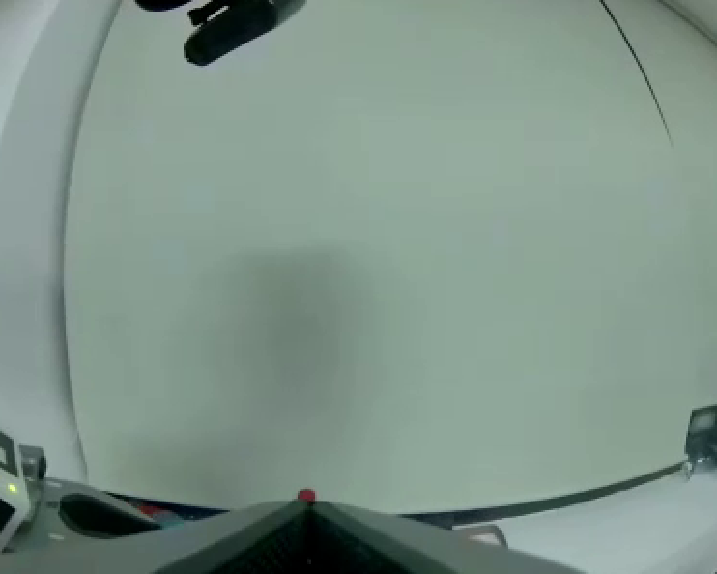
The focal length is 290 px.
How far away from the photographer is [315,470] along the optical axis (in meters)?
0.49

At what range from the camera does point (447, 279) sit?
0.56 meters

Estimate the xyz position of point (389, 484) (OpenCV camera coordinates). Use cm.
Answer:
(7.4, 38.5, 49.8)

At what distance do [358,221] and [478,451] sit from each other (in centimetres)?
51.1

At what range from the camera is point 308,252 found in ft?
1.81

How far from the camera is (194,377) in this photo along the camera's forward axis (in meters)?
0.50

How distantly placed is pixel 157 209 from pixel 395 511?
816 mm

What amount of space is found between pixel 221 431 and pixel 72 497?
387 mm

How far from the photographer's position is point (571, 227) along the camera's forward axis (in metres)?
0.60

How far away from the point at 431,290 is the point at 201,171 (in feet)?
1.71

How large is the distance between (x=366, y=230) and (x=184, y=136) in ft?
1.49

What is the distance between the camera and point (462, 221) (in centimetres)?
57.8

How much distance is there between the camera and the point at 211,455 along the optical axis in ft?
1.58

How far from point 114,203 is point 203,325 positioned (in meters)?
0.38

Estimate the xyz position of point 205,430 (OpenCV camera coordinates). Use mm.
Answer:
(-308, 281, 488)

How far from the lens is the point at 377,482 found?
49.7cm

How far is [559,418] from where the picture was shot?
0.54 metres

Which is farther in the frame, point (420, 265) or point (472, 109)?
point (472, 109)

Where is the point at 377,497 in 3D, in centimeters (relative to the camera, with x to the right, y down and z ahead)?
(5.2, 41.7, 49.2)

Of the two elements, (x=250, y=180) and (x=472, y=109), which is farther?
(x=472, y=109)
